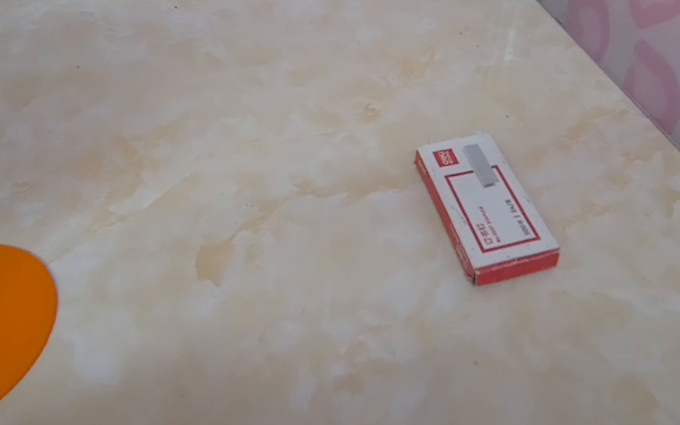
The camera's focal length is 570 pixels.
how far is it the spot at pixel column 230, row 320 to the spot at pixel column 63, row 397
Measure in millimetres. -> About 58 millimetres.
What distance separates the spot at pixel column 63, row 397 from the camera? Measure in millimetres. -> About 207 millimetres.
So how far away from us is the spot at pixel column 72, row 171 in this picture? Measure in millimetres. -> About 275 millimetres.
Tell me the distance from the viewpoint to the spot at pixel column 370, row 227. Measure in millimetres. -> About 254 millimetres.
camera to the spot at pixel column 230, row 320 distance pls
Measure in millimetres. -> About 225 millimetres.
So how far away from us is the spot at pixel column 334, row 195 in this picture? Measure in millimetres. -> About 266 millimetres.
